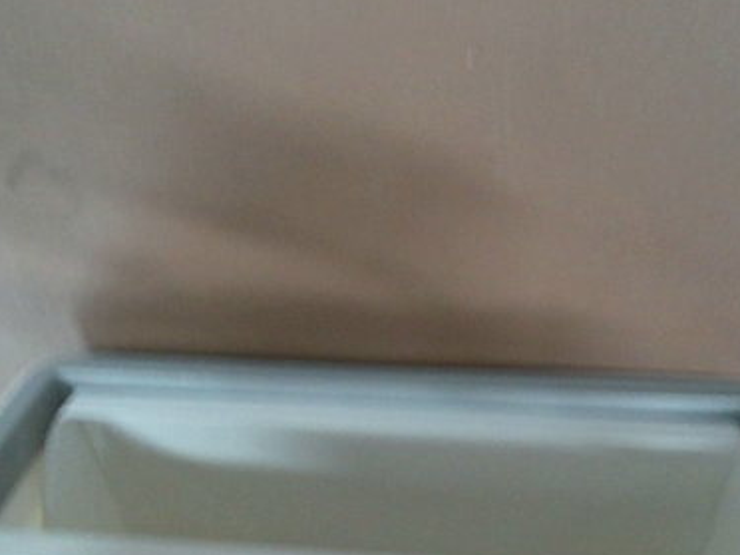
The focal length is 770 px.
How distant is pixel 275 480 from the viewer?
0.987 feet

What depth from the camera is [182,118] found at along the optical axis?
24.9 cm

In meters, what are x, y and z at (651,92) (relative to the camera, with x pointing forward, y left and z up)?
(0.215, -0.079, 0.052)

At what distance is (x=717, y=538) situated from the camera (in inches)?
10.88

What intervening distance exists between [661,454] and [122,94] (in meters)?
0.216

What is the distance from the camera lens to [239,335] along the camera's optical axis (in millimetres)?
297

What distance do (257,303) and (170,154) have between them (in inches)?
2.44

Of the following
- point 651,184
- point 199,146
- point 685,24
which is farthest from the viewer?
point 199,146

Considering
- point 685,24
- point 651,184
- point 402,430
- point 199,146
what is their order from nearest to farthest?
point 685,24
point 651,184
point 199,146
point 402,430

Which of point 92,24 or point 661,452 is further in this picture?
point 661,452

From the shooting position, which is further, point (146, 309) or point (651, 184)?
point (146, 309)

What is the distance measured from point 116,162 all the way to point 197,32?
5.6 centimetres

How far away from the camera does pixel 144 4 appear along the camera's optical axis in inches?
9.08

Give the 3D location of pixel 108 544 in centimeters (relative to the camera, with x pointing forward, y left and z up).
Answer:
(23.9, 8.1, -8.3)

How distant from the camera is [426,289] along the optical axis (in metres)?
0.269

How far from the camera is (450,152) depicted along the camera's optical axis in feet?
0.780

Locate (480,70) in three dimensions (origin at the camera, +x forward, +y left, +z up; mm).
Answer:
(222, -32, 58)

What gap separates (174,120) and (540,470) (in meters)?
0.176

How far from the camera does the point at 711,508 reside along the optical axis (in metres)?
0.274

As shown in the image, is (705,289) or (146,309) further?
(146,309)

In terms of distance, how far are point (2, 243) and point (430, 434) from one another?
172 mm

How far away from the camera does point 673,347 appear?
0.262 metres

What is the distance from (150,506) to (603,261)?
0.207 m
